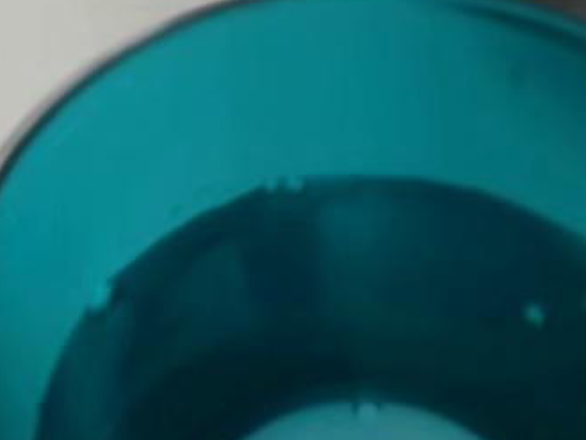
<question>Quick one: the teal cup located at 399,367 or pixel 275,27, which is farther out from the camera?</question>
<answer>teal cup located at 399,367</answer>
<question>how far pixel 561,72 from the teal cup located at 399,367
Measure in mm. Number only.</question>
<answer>50</answer>
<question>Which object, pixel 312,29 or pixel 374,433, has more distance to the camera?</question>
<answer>pixel 374,433</answer>
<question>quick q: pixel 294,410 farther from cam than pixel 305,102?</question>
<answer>yes</answer>
